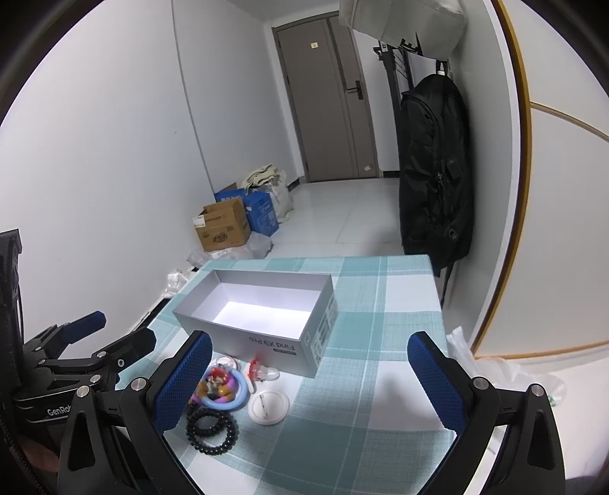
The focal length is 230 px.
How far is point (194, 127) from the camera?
1.136 m

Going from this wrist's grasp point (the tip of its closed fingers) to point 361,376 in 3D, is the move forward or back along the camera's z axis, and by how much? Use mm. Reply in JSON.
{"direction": "forward", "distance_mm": 81}

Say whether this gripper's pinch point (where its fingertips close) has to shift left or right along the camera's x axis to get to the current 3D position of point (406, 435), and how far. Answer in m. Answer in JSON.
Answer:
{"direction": "right", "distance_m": 0.079}

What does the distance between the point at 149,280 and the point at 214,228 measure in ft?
1.473

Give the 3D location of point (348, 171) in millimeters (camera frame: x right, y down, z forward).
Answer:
(416, -1028, 2432)

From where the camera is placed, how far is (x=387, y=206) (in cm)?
166.2

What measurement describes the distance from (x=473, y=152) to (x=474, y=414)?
0.500 m

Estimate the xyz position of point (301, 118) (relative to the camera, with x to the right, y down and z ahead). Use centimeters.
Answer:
(-10.9, -160.1, 222.7)

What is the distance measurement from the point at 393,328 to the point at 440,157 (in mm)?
330

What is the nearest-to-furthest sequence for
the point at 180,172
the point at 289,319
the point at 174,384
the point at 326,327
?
the point at 174,384, the point at 326,327, the point at 289,319, the point at 180,172

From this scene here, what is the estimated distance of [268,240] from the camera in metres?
1.376

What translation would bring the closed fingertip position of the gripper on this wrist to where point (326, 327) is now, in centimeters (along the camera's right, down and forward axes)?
(1.6, 3.3, 12.1)

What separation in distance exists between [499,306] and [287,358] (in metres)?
0.411

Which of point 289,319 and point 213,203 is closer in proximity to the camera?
point 289,319

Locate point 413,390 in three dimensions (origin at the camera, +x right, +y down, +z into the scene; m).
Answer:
(0.096, 0.117, 0.181)

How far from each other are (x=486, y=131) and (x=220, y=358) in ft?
1.774

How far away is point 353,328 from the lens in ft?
0.879

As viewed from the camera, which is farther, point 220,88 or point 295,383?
point 220,88

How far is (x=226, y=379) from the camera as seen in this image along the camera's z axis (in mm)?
212

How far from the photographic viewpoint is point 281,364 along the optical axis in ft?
0.735

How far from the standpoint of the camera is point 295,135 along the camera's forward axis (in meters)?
2.331

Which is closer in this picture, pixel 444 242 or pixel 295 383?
pixel 295 383

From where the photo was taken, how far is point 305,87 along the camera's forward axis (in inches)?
78.04

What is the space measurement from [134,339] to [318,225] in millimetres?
1505

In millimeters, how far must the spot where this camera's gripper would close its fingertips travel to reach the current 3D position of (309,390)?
119

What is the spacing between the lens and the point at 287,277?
28.9cm

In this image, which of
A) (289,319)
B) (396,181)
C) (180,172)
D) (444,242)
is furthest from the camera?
(396,181)
